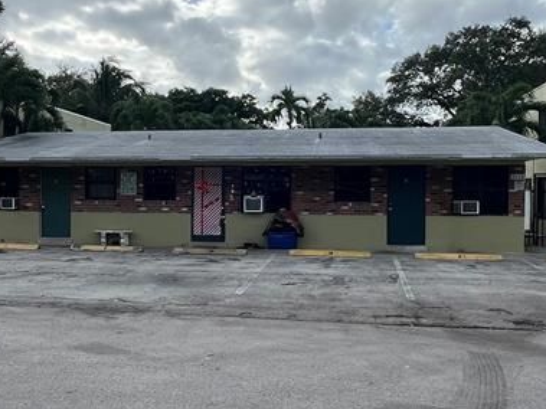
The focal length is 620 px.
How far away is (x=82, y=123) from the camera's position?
30.3 meters

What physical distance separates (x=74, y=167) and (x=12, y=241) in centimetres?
306

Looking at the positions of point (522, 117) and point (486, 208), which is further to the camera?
point (522, 117)

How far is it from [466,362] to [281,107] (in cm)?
2911

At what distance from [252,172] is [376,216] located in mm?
3805

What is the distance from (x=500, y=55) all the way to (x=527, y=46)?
1.69m

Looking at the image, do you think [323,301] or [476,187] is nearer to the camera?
[323,301]

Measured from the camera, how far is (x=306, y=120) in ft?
112

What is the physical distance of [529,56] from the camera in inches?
1553

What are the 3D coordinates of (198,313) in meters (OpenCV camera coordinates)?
(-1.13, 1.63, 9.18)

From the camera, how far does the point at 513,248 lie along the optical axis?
57.2 ft

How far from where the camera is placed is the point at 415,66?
1651 inches

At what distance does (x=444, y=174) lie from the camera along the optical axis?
17.6m

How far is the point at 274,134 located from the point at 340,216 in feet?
14.4

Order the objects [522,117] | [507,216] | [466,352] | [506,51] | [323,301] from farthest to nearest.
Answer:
[506,51]
[522,117]
[507,216]
[323,301]
[466,352]

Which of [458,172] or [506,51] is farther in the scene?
[506,51]

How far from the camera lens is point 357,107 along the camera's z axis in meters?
44.2

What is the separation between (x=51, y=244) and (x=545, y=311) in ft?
47.0

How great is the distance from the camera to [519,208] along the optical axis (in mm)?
17442

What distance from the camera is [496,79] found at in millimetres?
39524

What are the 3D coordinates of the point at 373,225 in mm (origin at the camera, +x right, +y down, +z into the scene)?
(2837, 603, 17794)

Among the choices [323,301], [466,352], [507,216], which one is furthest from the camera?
[507,216]

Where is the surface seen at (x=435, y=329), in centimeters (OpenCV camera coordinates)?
(214, 166, 833)
